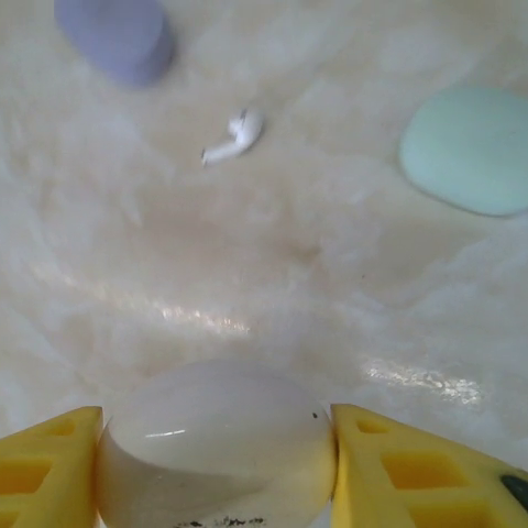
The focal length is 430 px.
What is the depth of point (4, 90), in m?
0.232
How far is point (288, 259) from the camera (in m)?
0.195
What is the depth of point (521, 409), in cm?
17.2
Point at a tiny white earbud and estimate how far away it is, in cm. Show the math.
Location: (245, 125)
Opposite edges: (209, 163), (260, 113)
Size in the image = √((260 - 209)² + (163 - 113)²) = 71 px
True size ≈ 3.3 cm
Depth = focal length · true size / size in the image = 430 · 3.3 / 71 = 20.0 cm
